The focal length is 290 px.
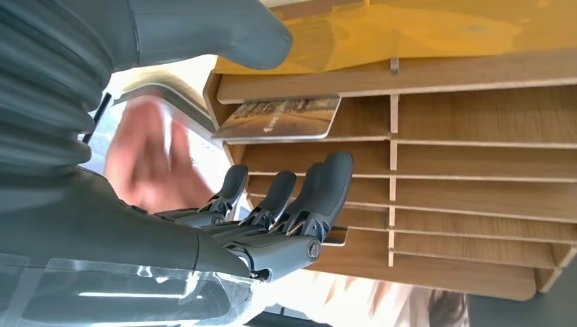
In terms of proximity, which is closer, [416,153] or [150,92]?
[416,153]

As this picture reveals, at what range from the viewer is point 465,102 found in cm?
13.6

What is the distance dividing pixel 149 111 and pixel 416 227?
9.30 inches

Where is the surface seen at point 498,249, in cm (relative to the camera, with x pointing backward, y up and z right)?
(-18.7, -5.3, 13.6)

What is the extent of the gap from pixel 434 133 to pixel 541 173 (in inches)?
2.13

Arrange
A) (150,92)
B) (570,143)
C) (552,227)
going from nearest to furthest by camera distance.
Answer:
(570,143) → (552,227) → (150,92)

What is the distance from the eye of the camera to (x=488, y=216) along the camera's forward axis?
172 millimetres

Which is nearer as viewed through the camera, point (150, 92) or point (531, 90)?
point (531, 90)

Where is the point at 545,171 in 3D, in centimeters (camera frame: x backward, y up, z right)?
(-13.5, -0.2, 12.0)

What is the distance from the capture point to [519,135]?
0.124 metres

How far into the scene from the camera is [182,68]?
0.804 feet

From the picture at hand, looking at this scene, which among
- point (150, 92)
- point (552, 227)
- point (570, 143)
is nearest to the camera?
point (570, 143)

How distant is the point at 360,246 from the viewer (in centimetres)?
23.0

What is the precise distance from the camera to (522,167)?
5.42 inches

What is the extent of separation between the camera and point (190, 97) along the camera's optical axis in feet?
0.901

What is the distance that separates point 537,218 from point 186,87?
0.268 meters

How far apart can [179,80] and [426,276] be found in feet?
0.839

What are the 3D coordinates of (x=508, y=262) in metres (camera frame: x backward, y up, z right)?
(-0.183, -0.060, 0.139)

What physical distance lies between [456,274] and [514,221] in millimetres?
63

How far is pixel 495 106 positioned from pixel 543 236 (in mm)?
86

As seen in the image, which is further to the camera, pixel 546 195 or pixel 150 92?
pixel 150 92

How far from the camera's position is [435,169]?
0.147 m

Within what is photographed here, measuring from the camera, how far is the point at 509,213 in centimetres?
15.5
